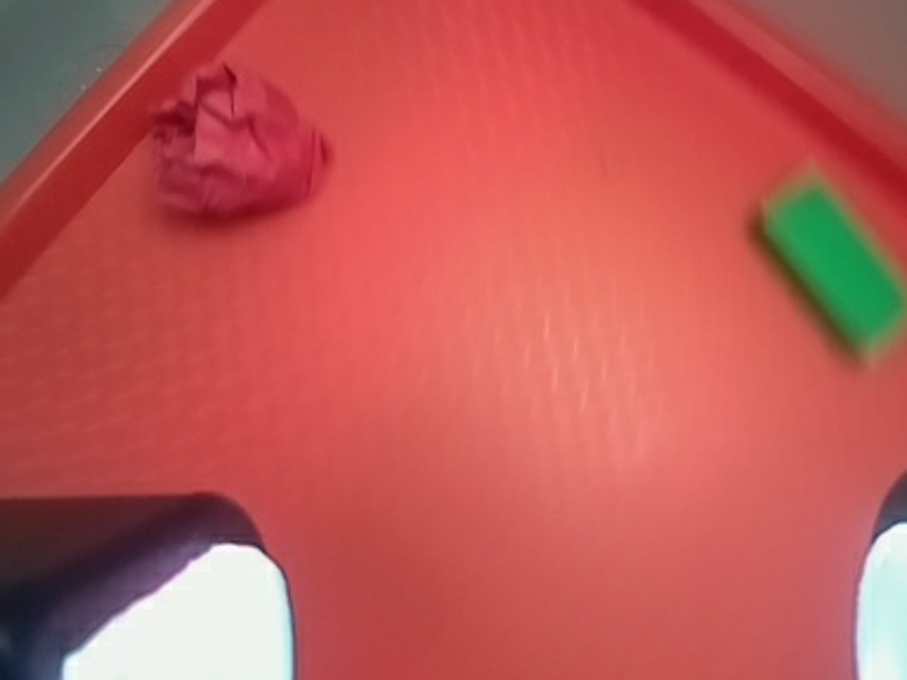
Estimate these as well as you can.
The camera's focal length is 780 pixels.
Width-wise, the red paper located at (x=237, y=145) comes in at 0.046 meters.
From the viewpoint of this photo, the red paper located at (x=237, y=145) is 0.221 meters away.
